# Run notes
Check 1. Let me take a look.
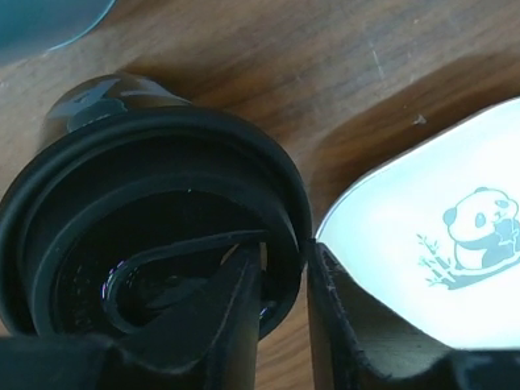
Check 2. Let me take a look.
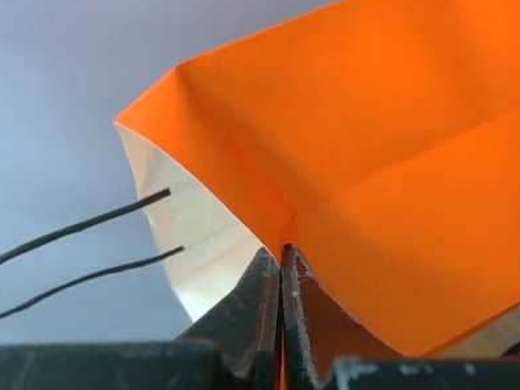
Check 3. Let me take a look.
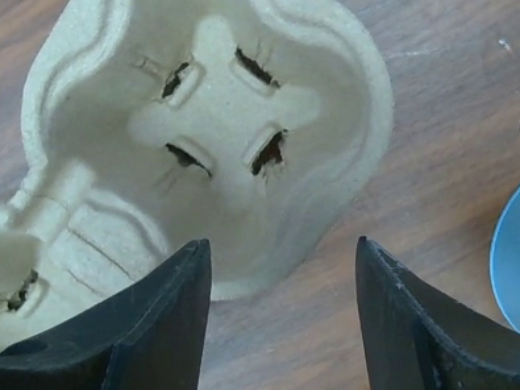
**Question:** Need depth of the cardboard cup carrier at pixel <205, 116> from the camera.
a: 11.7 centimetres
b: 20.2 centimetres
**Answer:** b

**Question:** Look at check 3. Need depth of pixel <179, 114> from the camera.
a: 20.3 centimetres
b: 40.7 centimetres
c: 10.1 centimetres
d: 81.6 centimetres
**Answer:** a

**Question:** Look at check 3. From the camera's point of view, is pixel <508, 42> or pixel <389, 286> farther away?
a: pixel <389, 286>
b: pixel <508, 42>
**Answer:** b

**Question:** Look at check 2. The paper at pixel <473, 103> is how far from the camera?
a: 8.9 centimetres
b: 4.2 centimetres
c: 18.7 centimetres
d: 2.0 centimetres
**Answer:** c

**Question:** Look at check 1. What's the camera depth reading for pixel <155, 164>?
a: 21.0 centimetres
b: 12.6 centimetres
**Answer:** b

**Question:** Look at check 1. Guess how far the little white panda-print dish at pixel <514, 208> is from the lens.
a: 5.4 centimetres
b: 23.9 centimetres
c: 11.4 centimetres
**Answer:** b

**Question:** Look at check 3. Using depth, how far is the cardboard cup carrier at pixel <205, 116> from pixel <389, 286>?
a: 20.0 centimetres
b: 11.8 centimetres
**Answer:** b

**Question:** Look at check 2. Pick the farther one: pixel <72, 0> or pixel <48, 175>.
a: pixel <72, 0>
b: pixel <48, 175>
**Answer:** b

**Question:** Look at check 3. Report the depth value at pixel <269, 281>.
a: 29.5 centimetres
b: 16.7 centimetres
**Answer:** b

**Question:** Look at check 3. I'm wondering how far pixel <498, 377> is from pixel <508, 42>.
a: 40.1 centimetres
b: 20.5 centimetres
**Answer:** b

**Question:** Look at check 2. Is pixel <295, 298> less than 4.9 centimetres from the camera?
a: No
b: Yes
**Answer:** a

